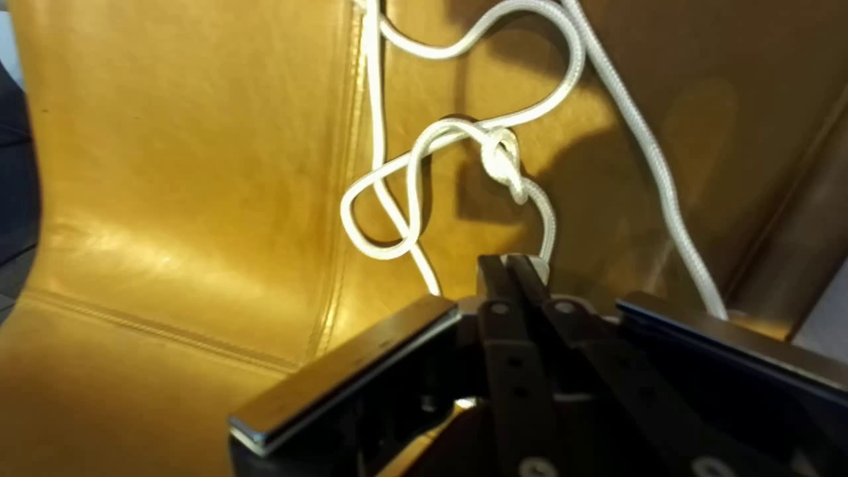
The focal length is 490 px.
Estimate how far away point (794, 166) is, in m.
0.214
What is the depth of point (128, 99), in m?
0.298
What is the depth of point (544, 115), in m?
0.238
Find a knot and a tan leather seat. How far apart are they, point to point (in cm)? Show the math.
Knot: at (499, 148), depth ~ 24.2 cm
Tan leather seat: at (201, 283), depth ~ 33.0 cm
Difference in the image plane ~ 20.3 cm
Depth difference = 33.0 - 24.2 = 8.8 cm
Total distance = sqrt(difference in the image plane**2 + depth difference**2) = sqrt(20.3**2 + 8.8**2) = 22.1 cm
